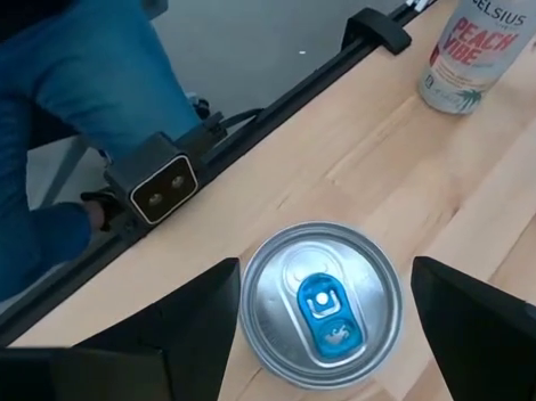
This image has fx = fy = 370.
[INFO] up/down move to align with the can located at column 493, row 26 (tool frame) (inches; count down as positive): -3.2
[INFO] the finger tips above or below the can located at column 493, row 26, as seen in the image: below
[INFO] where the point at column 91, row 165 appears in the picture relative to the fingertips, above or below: above
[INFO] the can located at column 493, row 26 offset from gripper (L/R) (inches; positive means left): -4.6
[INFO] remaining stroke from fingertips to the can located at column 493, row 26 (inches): 6.7
